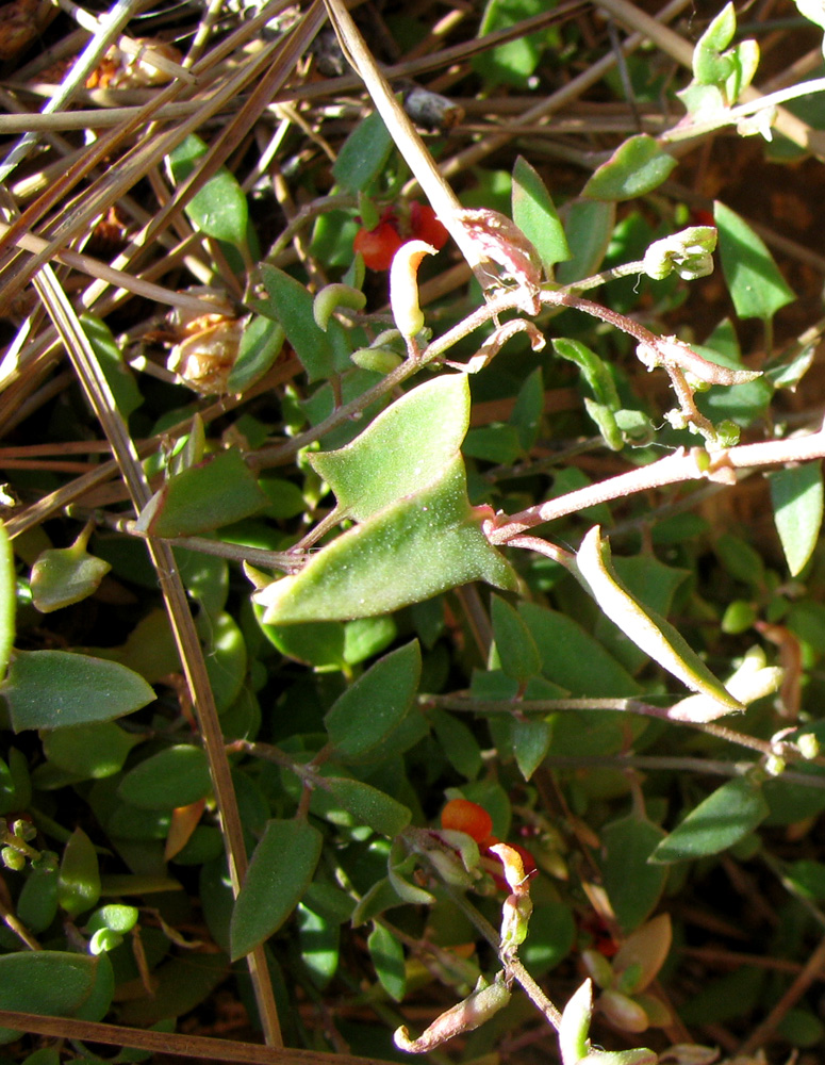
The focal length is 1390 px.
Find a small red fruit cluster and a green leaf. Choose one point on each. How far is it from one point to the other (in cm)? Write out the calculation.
Small red fruit cluster: at (399, 234), depth ≈ 12.1 cm
Green leaf: at (394, 559), depth ≈ 9.0 cm
Offset across the image ≈ 2.8 cm
Depth offset = 12.1 - 9.0 = 3.1 cm
Straight-line distance = √(offset across the image² + depth offset²) = √(2.8² + 3.1²) = 4.2 cm
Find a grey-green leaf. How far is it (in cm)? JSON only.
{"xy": [274, 882], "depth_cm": 10.8}
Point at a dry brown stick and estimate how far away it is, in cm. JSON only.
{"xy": [178, 617], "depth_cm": 11.4}
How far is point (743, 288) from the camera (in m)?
0.125
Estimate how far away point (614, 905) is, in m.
0.129
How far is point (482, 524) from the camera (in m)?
0.095
